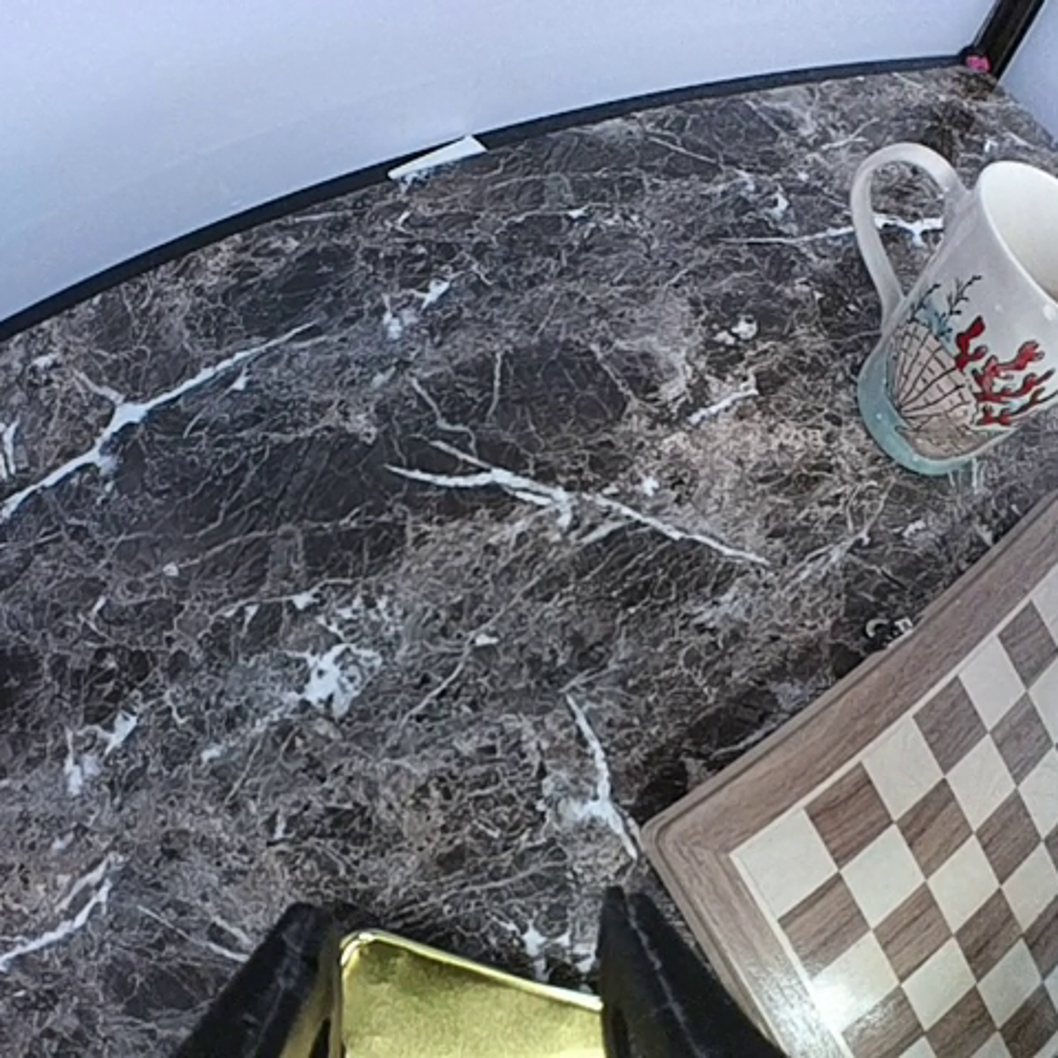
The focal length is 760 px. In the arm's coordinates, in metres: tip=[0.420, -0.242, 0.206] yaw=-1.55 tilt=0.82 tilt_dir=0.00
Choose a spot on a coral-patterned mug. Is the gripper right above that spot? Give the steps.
Coral-patterned mug: pixel (1028, 298)
Where the gripper would land: (455, 871)
Offset right in the image ≈ 0.206 m
Offset up in the image ≈ 0.170 m
Image right, in the arm's axes = (cos(yaw), sin(yaw)) = (cos(-1.55), sin(-1.55)) = (0.021, -1.000)
Image up, in the arm's axes = (-sin(yaw), cos(yaw)) = (1.000, 0.021)
Move = offset right × image right + offset up × image up = 0.206 × (0.021, -1.000) + 0.170 × (1.000, 0.021) = (0.174, -0.202) m
Goal = tip + move = (0.420, -0.242) + (0.174, -0.202) = (0.594, -0.444) m
Length of the move = √(0.174² + (-0.202)²) = 0.267 m
Lined up (within 0.02 m)? 0.267 ≥ 0.02, so no
